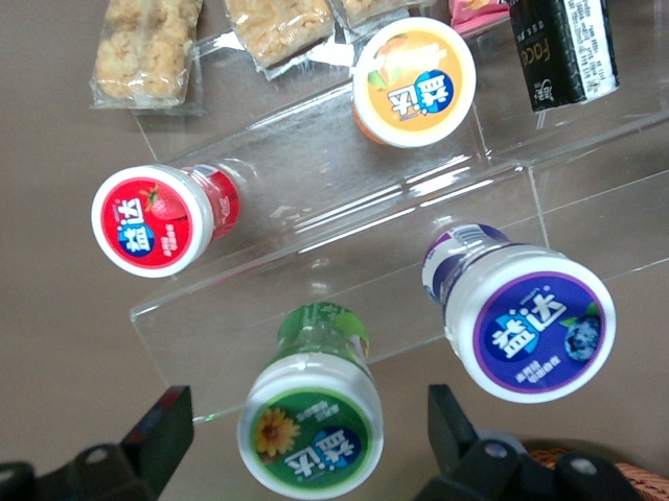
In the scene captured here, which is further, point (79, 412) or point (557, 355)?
point (79, 412)

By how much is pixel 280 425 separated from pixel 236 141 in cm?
26.6

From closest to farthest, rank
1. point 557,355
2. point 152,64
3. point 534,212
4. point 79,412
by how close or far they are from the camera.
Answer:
1. point 557,355
2. point 534,212
3. point 152,64
4. point 79,412

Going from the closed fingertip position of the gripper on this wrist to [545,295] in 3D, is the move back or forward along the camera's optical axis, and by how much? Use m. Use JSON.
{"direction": "back", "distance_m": 0.021}

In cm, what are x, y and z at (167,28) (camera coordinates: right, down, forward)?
(-12.8, -16.7, 29.8)

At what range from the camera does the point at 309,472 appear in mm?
151

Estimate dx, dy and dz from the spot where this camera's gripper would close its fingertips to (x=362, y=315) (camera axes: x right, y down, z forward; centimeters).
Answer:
(2.3, -1.7, 7.3)

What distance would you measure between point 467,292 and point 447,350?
0.271m

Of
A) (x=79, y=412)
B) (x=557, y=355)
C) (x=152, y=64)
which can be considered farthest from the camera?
(x=79, y=412)

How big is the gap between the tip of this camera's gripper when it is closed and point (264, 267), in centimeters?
8.7

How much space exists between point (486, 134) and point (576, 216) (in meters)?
0.113

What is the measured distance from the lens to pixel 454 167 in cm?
34.9

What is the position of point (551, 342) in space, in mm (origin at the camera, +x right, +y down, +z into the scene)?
(73, 32, 138)

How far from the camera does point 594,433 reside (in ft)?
1.338

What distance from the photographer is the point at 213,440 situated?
0.418 meters

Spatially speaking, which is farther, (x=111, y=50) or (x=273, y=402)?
(x=111, y=50)

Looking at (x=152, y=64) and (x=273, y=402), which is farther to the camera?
(x=152, y=64)

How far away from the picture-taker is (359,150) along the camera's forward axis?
34.8cm

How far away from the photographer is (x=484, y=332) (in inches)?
5.41

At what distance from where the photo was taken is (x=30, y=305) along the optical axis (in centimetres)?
38.8

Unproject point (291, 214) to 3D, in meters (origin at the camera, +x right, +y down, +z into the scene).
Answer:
(-0.043, -0.033, 0.360)

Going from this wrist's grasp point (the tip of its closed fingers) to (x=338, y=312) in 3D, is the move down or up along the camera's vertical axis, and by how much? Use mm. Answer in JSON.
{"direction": "up", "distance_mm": 20}

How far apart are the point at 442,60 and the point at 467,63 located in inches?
0.44

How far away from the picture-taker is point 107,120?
35.1cm

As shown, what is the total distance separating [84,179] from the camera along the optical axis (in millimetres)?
361

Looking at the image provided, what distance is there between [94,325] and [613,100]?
516mm

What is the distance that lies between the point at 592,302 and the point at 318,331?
0.111 metres
